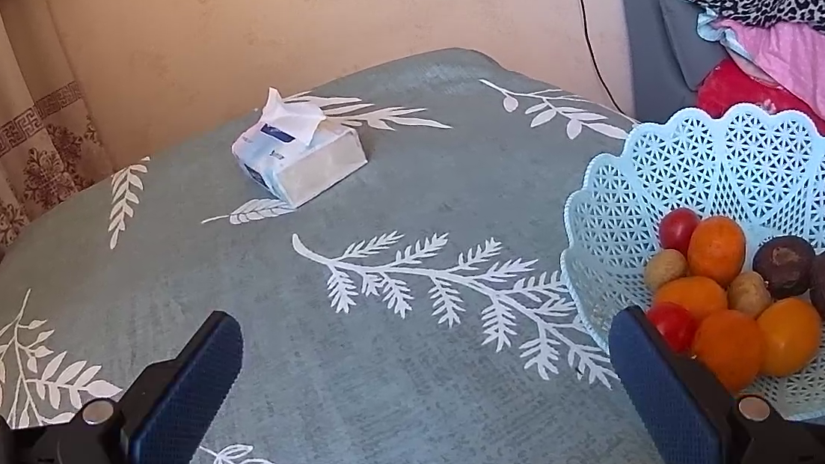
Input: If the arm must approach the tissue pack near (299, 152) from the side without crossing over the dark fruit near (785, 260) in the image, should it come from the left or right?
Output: Left
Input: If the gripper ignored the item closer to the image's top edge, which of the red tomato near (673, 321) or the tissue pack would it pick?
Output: The red tomato
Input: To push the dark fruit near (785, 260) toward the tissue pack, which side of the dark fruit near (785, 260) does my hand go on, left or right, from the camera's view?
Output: Right
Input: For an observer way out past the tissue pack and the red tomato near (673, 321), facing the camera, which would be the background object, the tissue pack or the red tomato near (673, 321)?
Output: The red tomato
